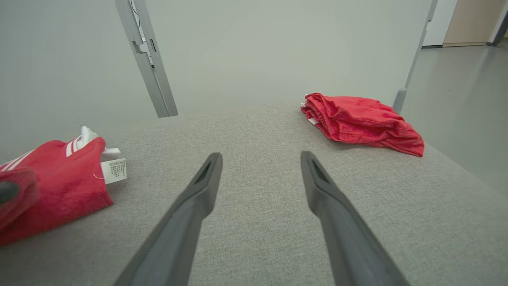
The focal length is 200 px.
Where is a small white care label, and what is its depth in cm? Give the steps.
Position in the image: (114, 170)
Edge pixels: (112, 160), (117, 181)
Size in pixels = sqrt((117 - 112)^2 + (181 - 160)^2) = 22 px
Real size: about 2.8 cm
Distance = focal length * real size / size in pixels = 200 * 2.8 / 22 = 25.5 cm
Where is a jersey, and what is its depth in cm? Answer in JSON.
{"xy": [59, 186], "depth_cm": 20.0}
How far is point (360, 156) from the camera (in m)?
0.280
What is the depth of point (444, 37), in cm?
251.3
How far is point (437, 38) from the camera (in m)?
2.537
